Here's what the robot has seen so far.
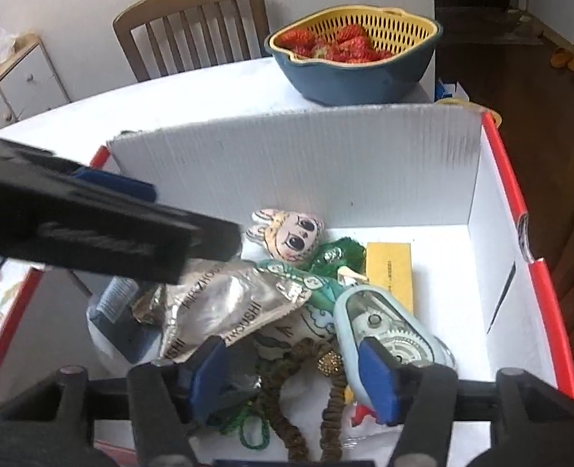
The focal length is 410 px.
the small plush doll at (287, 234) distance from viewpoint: 30.1 cm
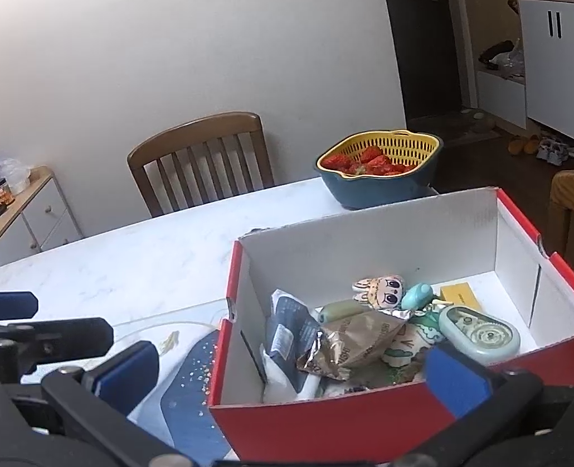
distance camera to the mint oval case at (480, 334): 30.8 cm
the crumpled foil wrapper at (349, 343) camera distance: 32.8 cm
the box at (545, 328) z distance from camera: 31.4 cm
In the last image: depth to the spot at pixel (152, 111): 131.4 cm
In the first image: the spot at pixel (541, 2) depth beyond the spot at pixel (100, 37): 90.1 cm
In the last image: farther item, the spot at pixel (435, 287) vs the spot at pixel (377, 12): the spot at pixel (377, 12)
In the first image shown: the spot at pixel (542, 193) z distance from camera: 130.0 cm
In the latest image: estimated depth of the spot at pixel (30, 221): 112.0 cm
